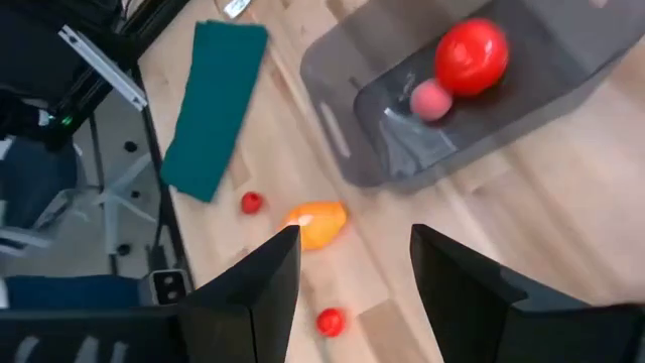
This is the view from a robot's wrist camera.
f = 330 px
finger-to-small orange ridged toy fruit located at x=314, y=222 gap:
19.2 centimeters
